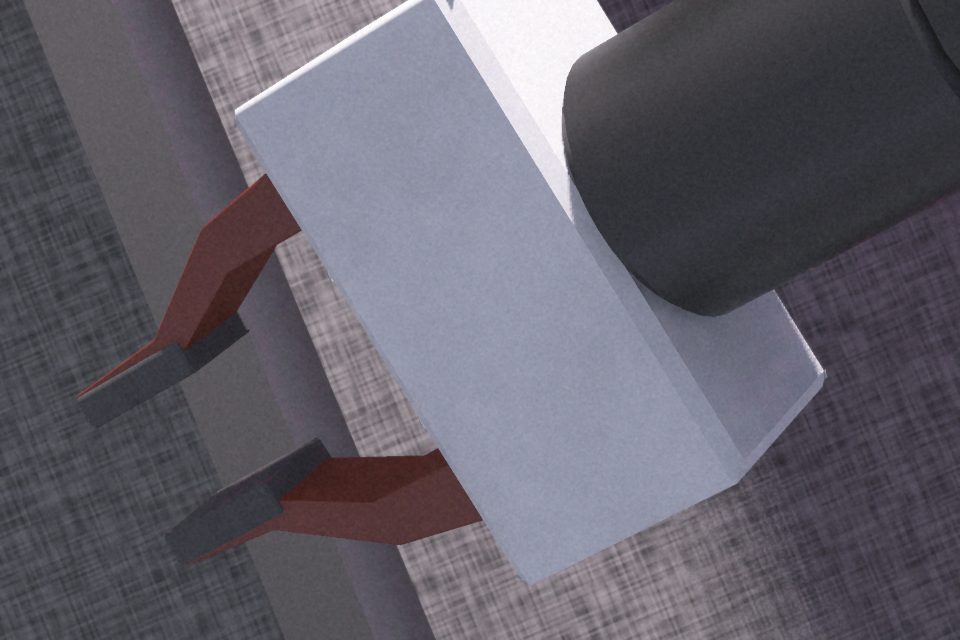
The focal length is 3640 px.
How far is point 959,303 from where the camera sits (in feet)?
5.707

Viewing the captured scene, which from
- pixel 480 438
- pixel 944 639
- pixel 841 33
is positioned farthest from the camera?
pixel 944 639

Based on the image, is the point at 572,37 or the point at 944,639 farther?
the point at 944,639

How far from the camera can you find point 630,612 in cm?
172.8

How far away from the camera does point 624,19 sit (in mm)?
1750

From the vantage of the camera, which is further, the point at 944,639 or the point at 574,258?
the point at 944,639

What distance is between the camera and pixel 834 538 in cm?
173.1

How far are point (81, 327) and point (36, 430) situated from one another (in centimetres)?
5.4

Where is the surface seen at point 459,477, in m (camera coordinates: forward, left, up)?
(0.711, 0.004, -0.031)

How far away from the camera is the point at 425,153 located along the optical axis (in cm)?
68.7

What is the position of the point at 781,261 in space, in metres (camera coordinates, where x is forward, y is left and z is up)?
(0.676, -0.056, 0.011)

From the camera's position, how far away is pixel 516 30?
689mm

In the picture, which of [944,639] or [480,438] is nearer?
[480,438]

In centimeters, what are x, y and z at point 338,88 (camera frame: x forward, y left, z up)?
(69.0, 2.7, 4.4)

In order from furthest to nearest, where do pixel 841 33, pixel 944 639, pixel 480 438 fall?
1. pixel 944 639
2. pixel 480 438
3. pixel 841 33

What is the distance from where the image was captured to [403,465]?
2.474 feet

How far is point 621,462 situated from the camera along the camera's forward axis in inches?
27.30

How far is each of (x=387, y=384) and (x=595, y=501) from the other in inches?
40.94

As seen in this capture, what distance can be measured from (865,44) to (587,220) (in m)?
0.068

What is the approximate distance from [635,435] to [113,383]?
0.122 meters

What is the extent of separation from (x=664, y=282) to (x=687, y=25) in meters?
0.048

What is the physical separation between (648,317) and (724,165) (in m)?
0.037

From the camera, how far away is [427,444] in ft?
5.690
